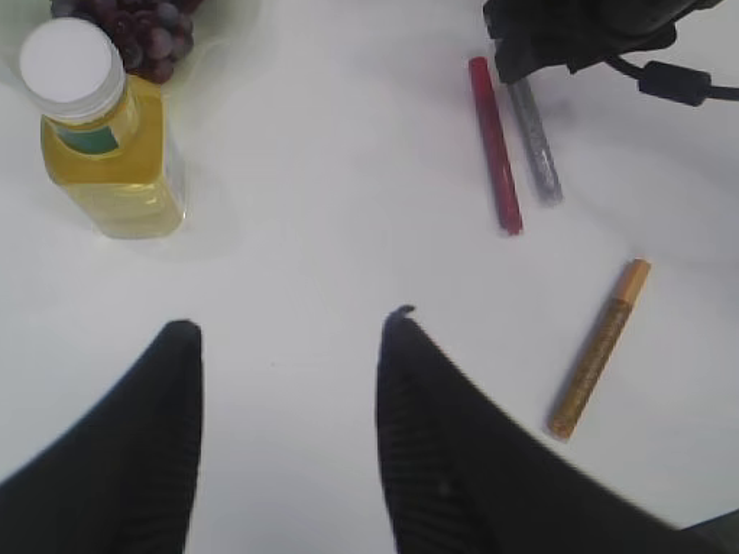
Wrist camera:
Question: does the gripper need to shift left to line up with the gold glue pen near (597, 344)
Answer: no

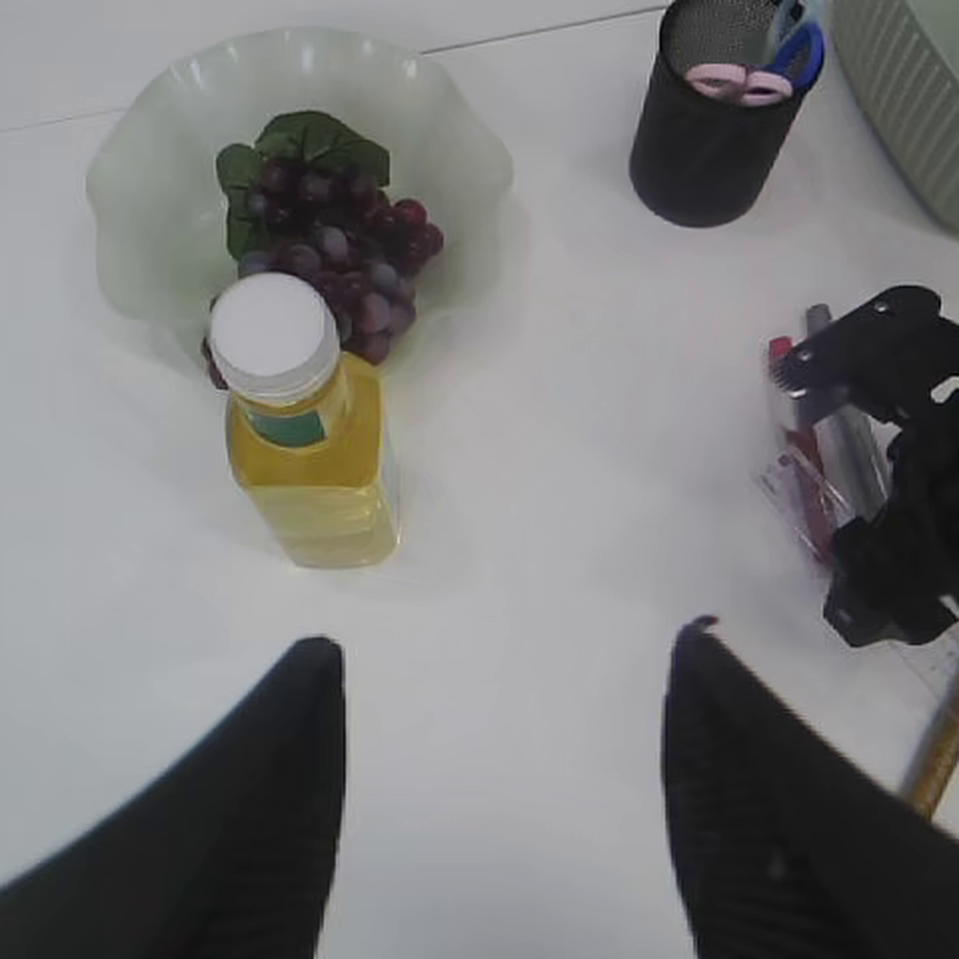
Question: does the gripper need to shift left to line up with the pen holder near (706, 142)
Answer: no

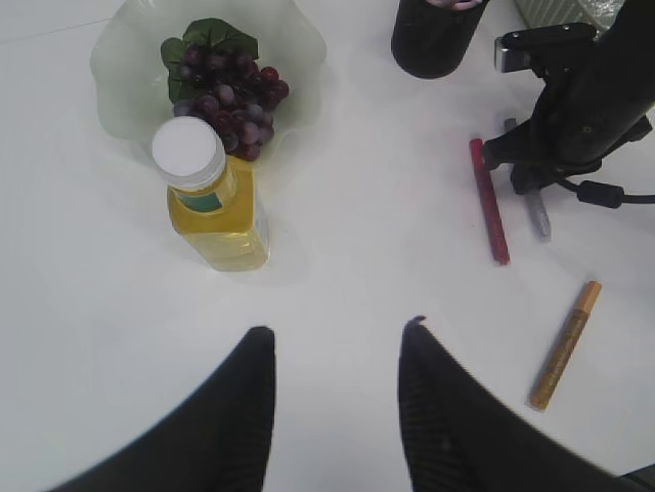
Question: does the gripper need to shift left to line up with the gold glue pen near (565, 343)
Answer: no

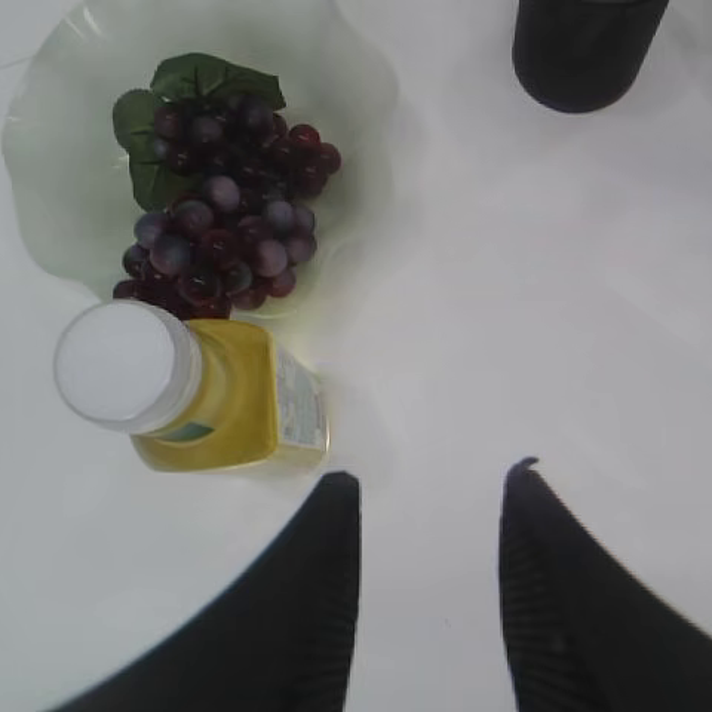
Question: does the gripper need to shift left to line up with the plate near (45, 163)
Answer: yes

